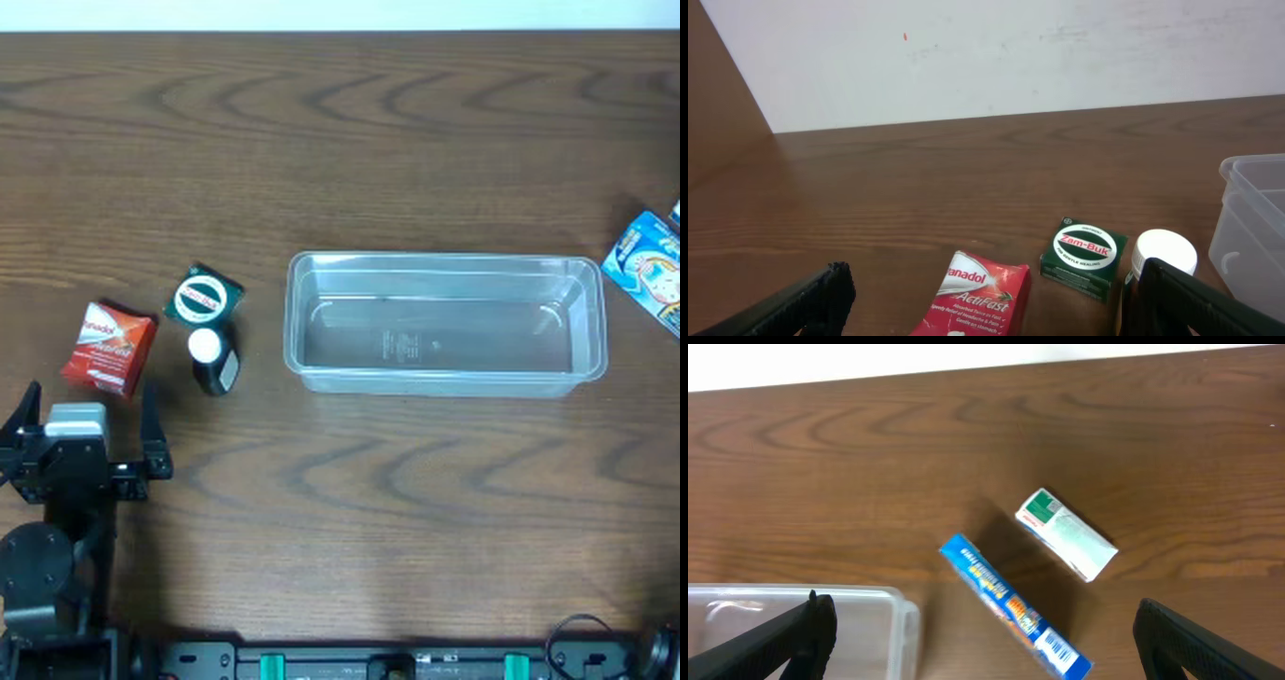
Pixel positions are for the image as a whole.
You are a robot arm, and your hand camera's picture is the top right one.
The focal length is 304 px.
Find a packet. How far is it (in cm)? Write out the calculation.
Position in the image: (982, 298)
Edge pixels: (937, 293), (1022, 311)
Size in pixels = √((1022 − 937)² + (311 − 293)²) = 87 px
Real size ≈ 6.8 cm
Depth = focal length × real size ÷ size in pixels = 304 × 6.8 ÷ 87 = 23.8 cm
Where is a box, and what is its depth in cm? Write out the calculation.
Position in the image: (1085, 254)
Edge pixels: (1051, 242), (1117, 271)
Size in pixels = √((1117 − 1051)² + (271 − 242)²) = 72 px
Real size ≈ 6.2 cm
Depth = focal length × real size ÷ size in pixels = 304 × 6.2 ÷ 72 = 26.2 cm
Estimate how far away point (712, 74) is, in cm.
57.4
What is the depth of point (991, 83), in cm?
59.2
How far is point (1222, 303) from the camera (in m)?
0.065
